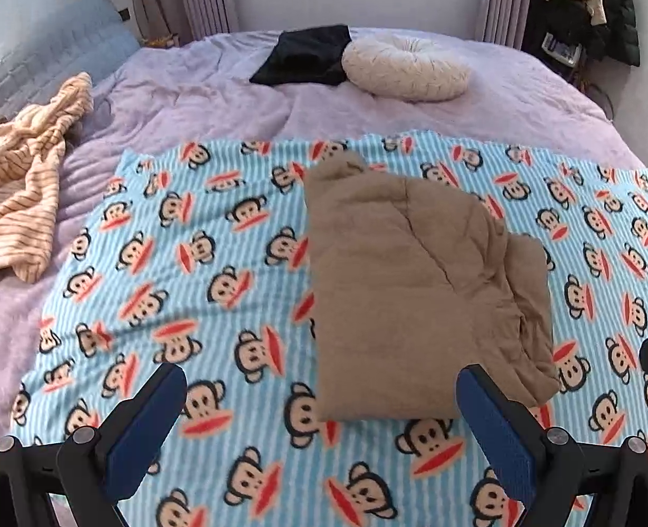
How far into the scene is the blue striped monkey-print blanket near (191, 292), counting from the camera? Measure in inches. In this image, the depth of the blue striped monkey-print blanket near (191, 292) is roughly 18.5 inches.
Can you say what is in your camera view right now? A bed with a lilac cover is in view, with a blue striped monkey-print blanket, a folded brown cloth item, a striped cloth, a black folded cloth and a round cream cushion on it, and two gripper fingers in the foreground.
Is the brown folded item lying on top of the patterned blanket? Yes, it is.
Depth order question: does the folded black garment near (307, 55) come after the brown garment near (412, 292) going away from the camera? Yes
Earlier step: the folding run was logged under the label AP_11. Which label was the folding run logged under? The folding run was logged under the label AP_11.
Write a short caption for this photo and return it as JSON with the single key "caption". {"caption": "A folded brown cloth item on a monkey-print blanket, with gripper fingers in front"}
